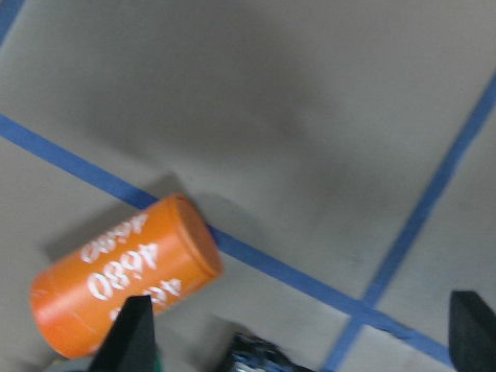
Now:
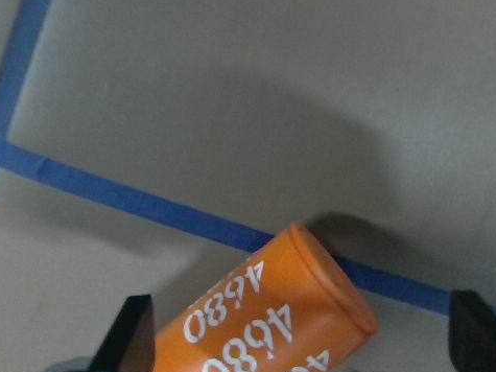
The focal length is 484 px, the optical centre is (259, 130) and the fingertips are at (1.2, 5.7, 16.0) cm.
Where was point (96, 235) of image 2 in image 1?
[30, 180]
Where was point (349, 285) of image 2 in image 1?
[210, 244]
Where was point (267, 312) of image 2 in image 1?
[139, 247]
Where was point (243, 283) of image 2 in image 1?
[128, 227]
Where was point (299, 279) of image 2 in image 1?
[167, 228]
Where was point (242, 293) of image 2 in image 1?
[127, 232]
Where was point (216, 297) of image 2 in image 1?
[108, 234]
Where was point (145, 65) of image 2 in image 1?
[87, 60]
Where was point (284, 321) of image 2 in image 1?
[151, 254]
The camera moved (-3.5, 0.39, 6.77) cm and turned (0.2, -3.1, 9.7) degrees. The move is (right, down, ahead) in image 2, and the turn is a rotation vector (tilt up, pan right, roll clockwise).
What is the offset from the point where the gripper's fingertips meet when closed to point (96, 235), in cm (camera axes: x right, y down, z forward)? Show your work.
Match in image 1: (30, 180)
Lens distortion: small
With the camera's turn undone = (30, 180) rotated by (-0.2, 3.1, -9.7) degrees = (73, 215)
Parallax in x = 73 - 96 = -23 px
Pixels from centre = 73 - 259 = -186 px
Depth = (focal length * move right - pixels from centre * move ahead) / parallax = (484 * (-3.5) - (-186) * 6.77) / (-23) = (-1694 - (-1259.22)) / (-23) = -434.78 / (-23) = 18.9 cm
Right of the camera = (x - centre x) * depth / focal length = (96 - 259) * 18.9 / 484 = -6.4 cm
Down from the camera = (y - centre y) * depth / focal length = (235 - 130) * 18.9 / 484 = 4.1 cm
Offset = (right, down, depth) - fingertips = (-6.4, 4.1, 18.9) - (1.2, 5.7, 16.0) = (-7.6, -1.6, 2.9) cm
If I closed now, would that point be between the fingertips? no
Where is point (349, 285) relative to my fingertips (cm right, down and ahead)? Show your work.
Match in image 1: (210, 244)
Lens distortion: small
With the camera's turn undone = (210, 244) rotated by (-0.2, 3.1, -9.7) degrees = (256, 250)
Parallax in x = 256 - 349 = -93 px
Pixels from centre = 256 - 259 = -3 px
Depth = (focal length * move right - pixels from centre * move ahead) / parallax = (484 * (-3.5) - (-3) * 6.77) / (-93) = (-1694 - (-20.31)) / (-93) = -1673.69 / (-93) = 18.0 cm
Right of the camera = (x - centre x) * depth / focal length = (349 - 259) * 18.0 / 484 = 3.3 cm
Down from the camera = (y - centre y) * depth / focal length = (285 - 130) * 18.0 / 484 = 5.8 cm
Offset = (right, down, depth) - fingertips = (3.3, 5.8, 18.0) - (1.2, 5.7, 16.0) = (2.1, 0.1, 2.0) cm
If I closed now, would that point be between the fingertips? no
